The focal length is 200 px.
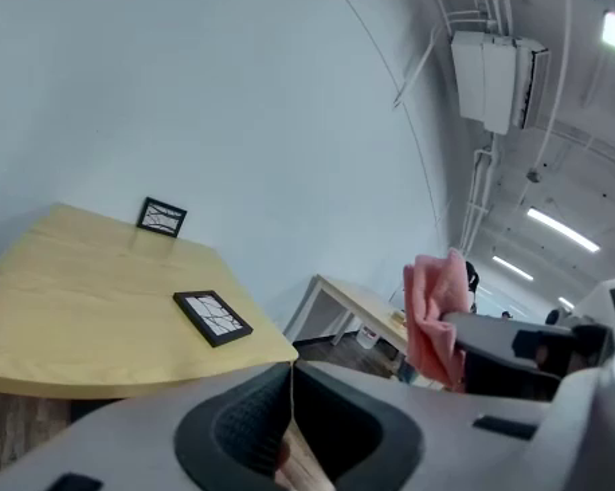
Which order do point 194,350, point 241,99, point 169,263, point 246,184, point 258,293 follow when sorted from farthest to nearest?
point 258,293 > point 246,184 > point 241,99 > point 169,263 > point 194,350

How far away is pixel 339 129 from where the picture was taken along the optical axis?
994 mm

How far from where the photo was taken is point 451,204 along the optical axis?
10.452ft

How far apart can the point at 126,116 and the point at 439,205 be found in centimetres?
338.0

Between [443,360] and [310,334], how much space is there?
5.732 feet

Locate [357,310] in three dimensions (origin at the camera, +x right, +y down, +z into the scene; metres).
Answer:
(0.312, 0.394, 1.189)

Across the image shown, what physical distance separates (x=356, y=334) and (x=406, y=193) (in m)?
1.848

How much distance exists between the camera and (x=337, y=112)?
94.1 centimetres

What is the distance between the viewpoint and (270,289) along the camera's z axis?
1133 millimetres

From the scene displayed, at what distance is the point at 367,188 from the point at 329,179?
0.397 meters

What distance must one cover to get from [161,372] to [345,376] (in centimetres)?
26.5

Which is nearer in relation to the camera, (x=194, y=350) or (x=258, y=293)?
(x=194, y=350)

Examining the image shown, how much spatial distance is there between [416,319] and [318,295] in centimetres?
137.9

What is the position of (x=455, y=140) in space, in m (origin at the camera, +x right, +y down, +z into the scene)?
(2.031, -1.447, 2.317)

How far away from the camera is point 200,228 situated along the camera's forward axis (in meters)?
0.730

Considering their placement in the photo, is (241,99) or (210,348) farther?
(241,99)

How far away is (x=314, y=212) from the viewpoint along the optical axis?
1.123 metres

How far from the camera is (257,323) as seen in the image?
0.455m

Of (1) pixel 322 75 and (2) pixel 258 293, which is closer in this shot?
(1) pixel 322 75

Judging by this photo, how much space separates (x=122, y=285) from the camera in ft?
0.967

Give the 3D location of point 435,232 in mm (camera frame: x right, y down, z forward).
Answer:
(2134, -232, 3125)

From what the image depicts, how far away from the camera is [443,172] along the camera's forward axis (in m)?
2.359

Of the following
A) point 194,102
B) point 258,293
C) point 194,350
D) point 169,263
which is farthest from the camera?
point 258,293
